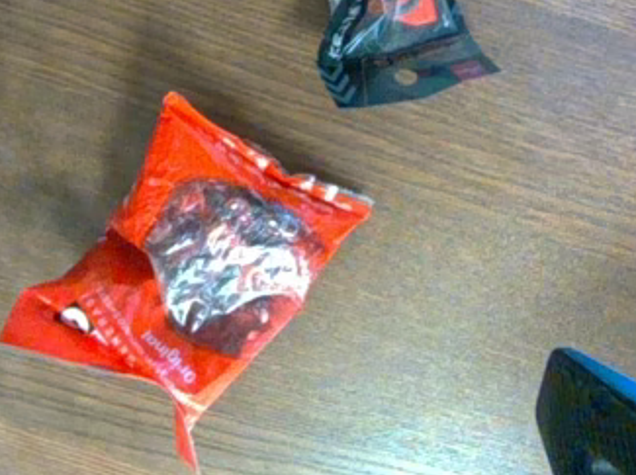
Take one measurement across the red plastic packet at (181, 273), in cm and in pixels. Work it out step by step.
Real size ≈ 11.3 cm
Endpoints: (115, 371), (263, 154)
Size in the image = sqrt((263 - 115)^2 + (371 - 154)^2) = 263 px
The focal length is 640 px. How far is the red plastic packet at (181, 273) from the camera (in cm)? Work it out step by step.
Depth = focal length * real size / size in the image = 640 * 11.3 / 263 = 27.5 cm
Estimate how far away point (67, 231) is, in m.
0.320
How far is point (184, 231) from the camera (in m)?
0.277
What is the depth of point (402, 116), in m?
0.308
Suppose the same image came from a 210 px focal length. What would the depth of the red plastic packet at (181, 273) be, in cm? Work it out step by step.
Depth = focal length * real size / size in the image = 210 * 11.3 / 263 = 9.0 cm
